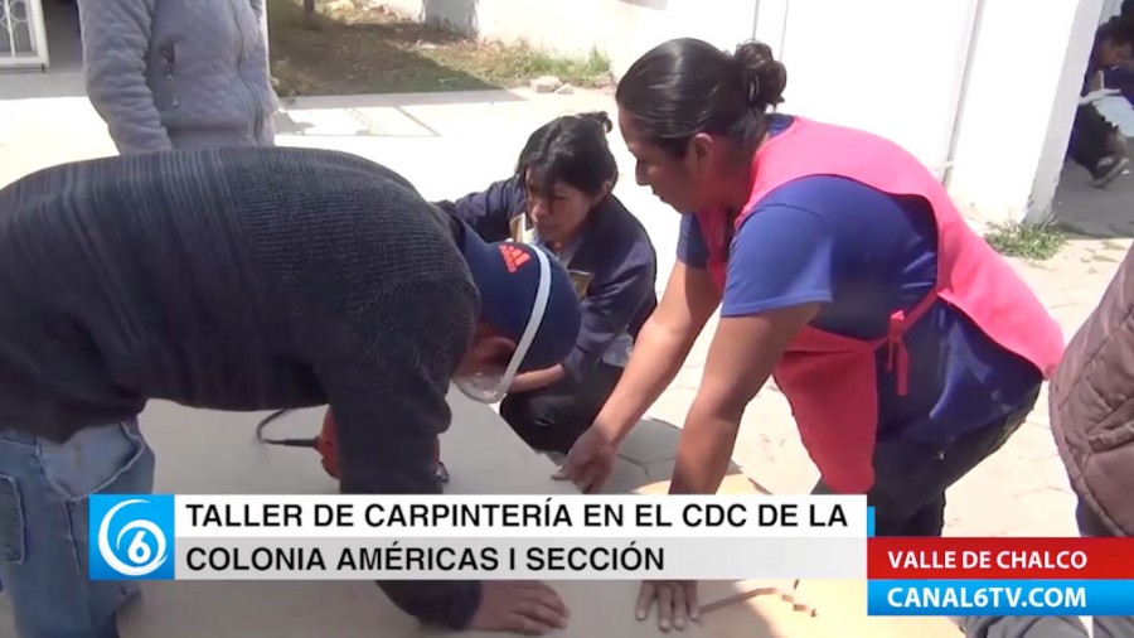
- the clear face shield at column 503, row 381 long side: 0.23 metres
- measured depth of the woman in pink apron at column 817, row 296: 2.35 metres
